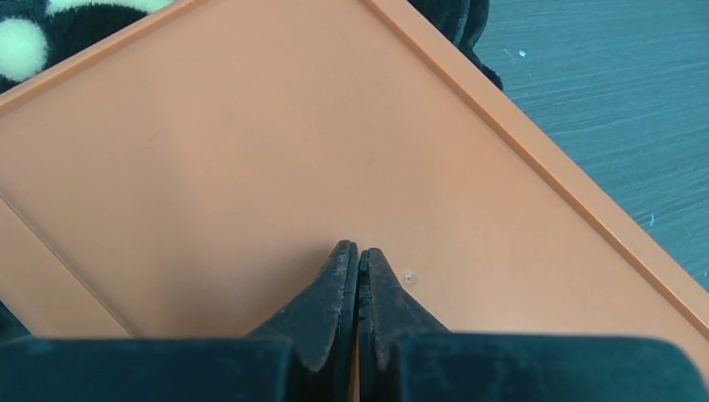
[INFO] the spot at (372, 191) observed depth: 16.3 centimetres
[INFO] camera depth of the spot at (577, 70): 53.4 centimetres
[INFO] farther item, the spot at (381, 313) vs the spot at (244, 360): the spot at (381, 313)
[INFO] the spot at (599, 157) farther than the spot at (196, 137) by: 34.3 centimetres
